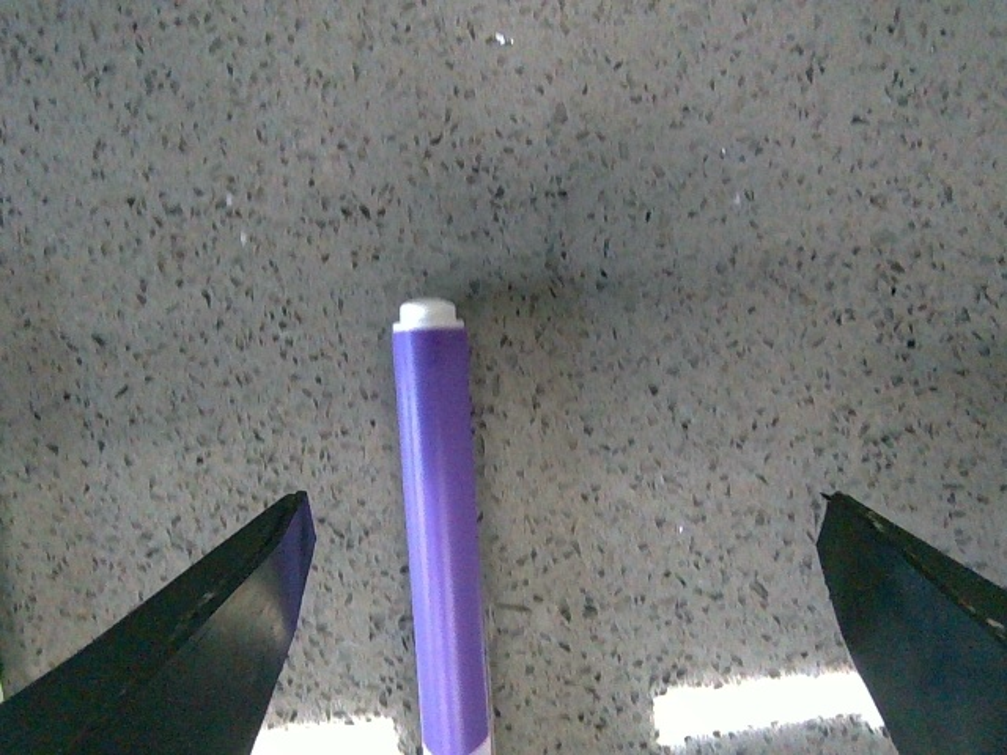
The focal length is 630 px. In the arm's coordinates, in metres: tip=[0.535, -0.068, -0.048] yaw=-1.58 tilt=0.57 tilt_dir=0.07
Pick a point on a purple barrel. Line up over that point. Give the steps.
Purple barrel: at (439, 552)
Spot straight below the gripper: (547, 488)
Offset right in the image ≈ -0.023 m
Offset up in the image ≈ -0.012 m
Image right, in the arm's axes = (cos(yaw), sin(yaw)) = (cos(-1.58), sin(-1.58)) = (-0.009, -1.000)
Image up, in the arm's axes = (-sin(yaw), cos(yaw)) = (1.000, -0.009)
Move = offset right × image right + offset up × image up = -0.023 × (-0.009, -1.000) + (-0.012) × (1.000, -0.009) = (-0.012, 0.023) m
Goal = tip + move = (0.535, -0.068) + (-0.012, 0.023) = (0.523, -0.045) m
Length of the move = √((-0.012)² + 0.023²) = 0.026 m
Lined up before moving (within 0.02 m)? 0.026 ≥ 0.02, so no
